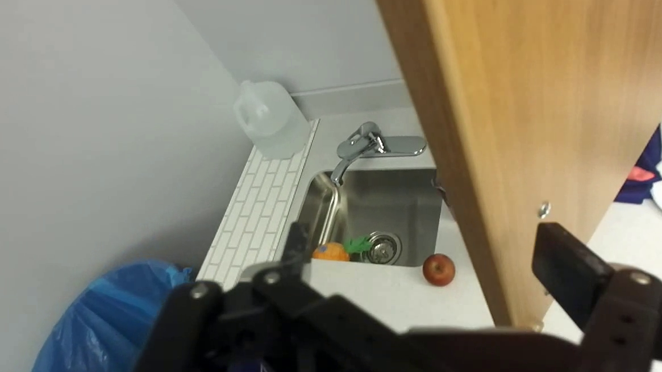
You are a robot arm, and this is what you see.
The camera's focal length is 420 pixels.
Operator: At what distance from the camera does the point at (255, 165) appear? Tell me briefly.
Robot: Roughly 129 cm.
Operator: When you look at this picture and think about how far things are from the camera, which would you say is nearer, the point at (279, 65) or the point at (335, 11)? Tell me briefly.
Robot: It looks like the point at (335, 11) is nearer.
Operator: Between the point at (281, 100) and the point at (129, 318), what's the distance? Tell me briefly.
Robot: Roughly 85 cm in a straight line.
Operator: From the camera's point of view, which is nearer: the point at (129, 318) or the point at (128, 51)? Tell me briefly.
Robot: It's the point at (128, 51).
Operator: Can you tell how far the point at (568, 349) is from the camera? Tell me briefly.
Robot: Its depth is about 9 cm.
